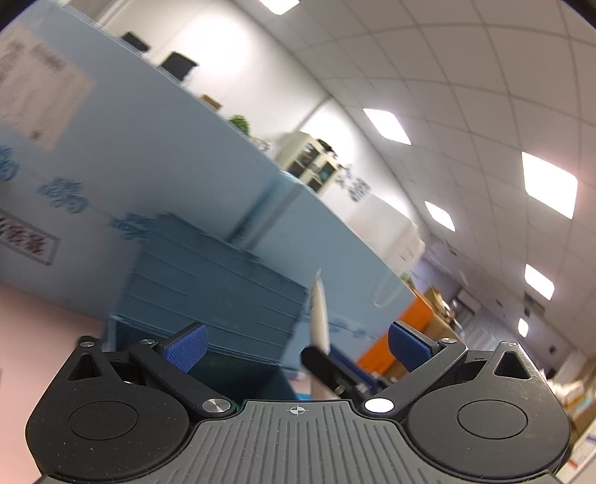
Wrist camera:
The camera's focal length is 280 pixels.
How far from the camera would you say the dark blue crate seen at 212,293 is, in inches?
About 9.9 in

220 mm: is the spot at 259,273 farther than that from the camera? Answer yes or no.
Yes

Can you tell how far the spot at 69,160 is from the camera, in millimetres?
About 172 mm

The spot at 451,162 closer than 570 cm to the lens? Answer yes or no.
Yes

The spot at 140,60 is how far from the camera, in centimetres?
About 15.8 cm

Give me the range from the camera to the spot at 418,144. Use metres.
About 3.225 m

